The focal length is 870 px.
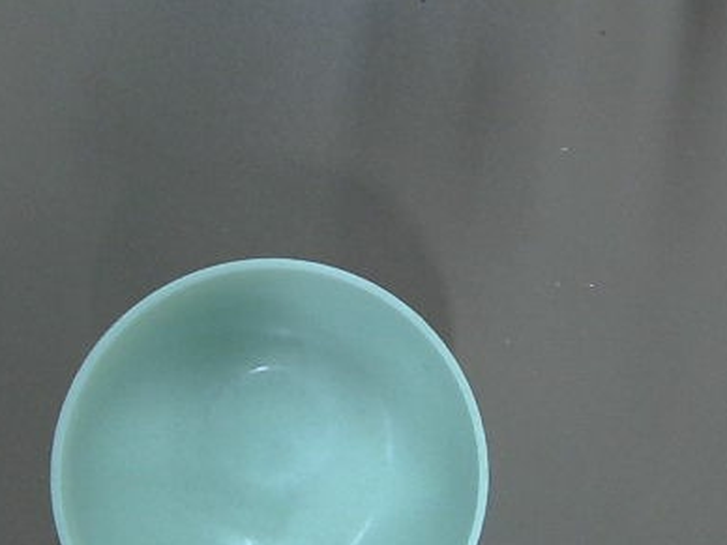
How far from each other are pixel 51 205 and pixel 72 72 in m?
0.05

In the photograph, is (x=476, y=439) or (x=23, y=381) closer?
(x=476, y=439)

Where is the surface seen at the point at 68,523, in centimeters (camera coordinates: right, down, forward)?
(-9.1, 7.7, 26.4)

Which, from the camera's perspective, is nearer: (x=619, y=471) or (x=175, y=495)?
(x=175, y=495)

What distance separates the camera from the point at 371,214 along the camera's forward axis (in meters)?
0.33

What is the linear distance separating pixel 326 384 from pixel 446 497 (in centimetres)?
6.1

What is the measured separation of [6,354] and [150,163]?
8.8 centimetres

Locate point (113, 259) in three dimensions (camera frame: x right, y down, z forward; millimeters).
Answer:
(-93, -5, 318)

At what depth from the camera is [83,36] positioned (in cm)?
31.6

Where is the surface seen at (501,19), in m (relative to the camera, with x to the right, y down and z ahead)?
(0.052, -0.096, 0.330)

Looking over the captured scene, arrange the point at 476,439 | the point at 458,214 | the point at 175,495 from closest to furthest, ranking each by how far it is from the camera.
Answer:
1. the point at 476,439
2. the point at 175,495
3. the point at 458,214

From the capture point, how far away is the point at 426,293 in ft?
1.08

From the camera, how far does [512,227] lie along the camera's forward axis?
0.33 m

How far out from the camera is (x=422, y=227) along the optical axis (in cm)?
32.8

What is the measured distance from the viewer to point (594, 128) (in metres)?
0.33

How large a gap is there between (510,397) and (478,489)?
66 millimetres

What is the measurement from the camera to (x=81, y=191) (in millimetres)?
317

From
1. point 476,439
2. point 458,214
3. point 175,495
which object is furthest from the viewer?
point 458,214

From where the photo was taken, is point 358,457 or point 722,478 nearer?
point 358,457

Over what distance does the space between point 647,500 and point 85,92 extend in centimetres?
26.3

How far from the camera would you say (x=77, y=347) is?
1.042 feet

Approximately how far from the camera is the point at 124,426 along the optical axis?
0.29 meters

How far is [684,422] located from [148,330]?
0.21 metres
